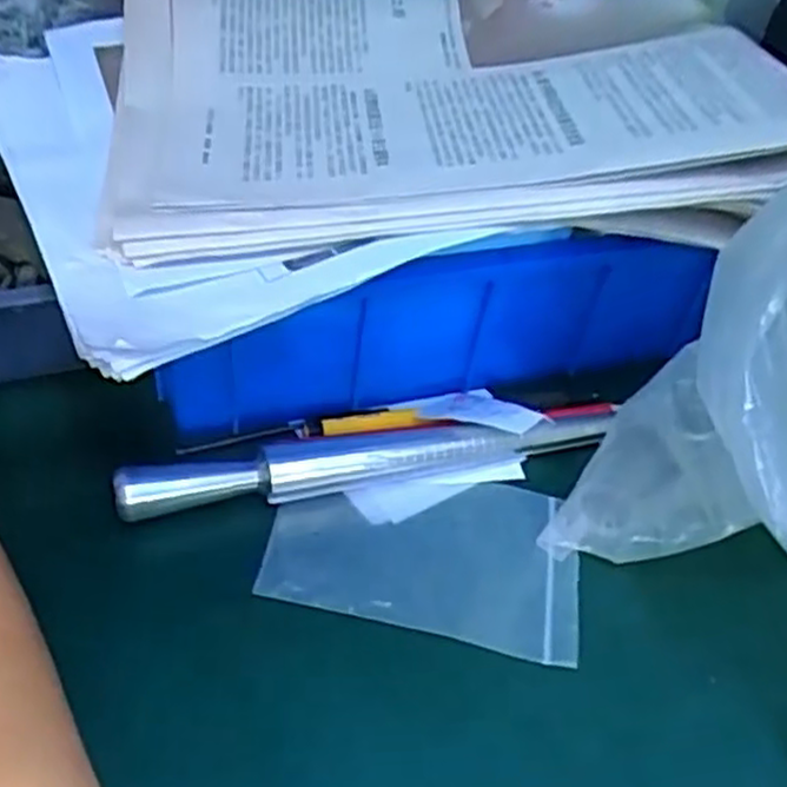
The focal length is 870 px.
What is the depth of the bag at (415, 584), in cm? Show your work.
Edges: (276, 515), (579, 586)
Physical span ≈ 12.7 cm
Apparent span = √((579 - 276)² + (586 - 515)²) = 311 px
Depth = focal length × physical span / apparent span = 870 × 12.7 / 311 = 35.5 cm
